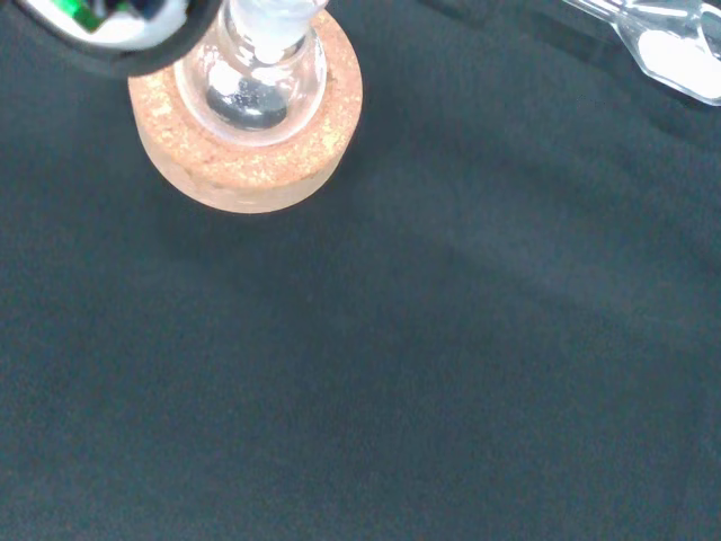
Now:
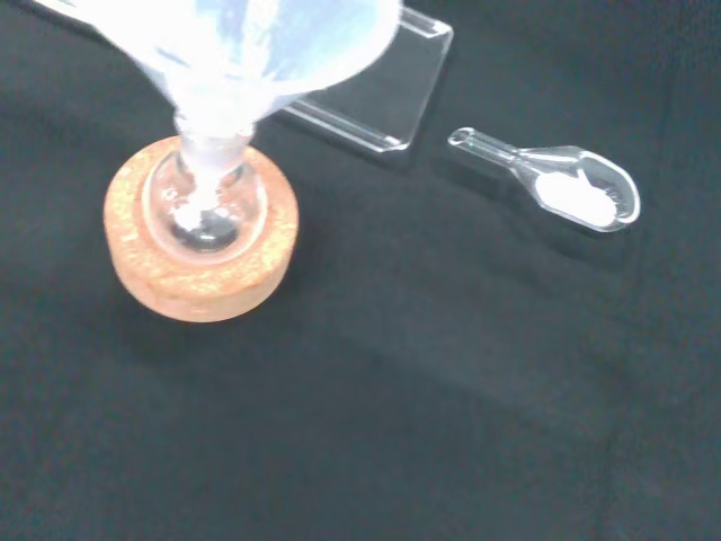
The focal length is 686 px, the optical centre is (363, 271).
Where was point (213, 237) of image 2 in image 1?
[261, 112]
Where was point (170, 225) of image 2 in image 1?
[209, 96]
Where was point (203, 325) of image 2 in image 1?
[251, 216]
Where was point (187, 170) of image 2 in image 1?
[233, 27]
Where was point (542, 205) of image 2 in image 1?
[645, 71]
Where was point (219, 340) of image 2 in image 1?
[268, 235]
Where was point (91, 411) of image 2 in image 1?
[127, 317]
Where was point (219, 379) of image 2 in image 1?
[270, 280]
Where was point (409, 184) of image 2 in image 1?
[488, 41]
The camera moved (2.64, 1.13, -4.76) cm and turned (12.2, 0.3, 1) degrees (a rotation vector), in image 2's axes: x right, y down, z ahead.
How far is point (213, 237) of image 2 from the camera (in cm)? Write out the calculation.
Match in image 1: (261, 112)
Lens distortion: small
With the camera's turn undone = (261, 112) rotated by (-12.2, -0.3, -1) degrees = (259, 263)
Shift in x = 259 - 213 = 46 px
Pixels from centre = 259 - 363 = -104 px
Depth = (focal length · move right - pixels from centre · move ahead) / shift = (686 · 2.64 - (-104) · (-4.76)) / 46 = (1811.04 - 495.04) / 46 = 1316 / 46 = 28.6 cm
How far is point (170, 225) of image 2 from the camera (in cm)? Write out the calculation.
Match in image 1: (209, 96)
Lens distortion: small
With the camera's turn undone = (209, 96) rotated by (-12.2, -0.3, -1) degrees = (208, 248)
Shift in x = 208 - 170 = 38 px
Pixels from centre = 208 - 363 = -155 px
Depth = (focal length · move right - pixels from centre · move ahead) / shift = (686 · 2.64 - (-155) · (-4.76)) / 38 = (1811.04 - 737.8) / 38 = 1073.24 / 38 = 28.2 cm
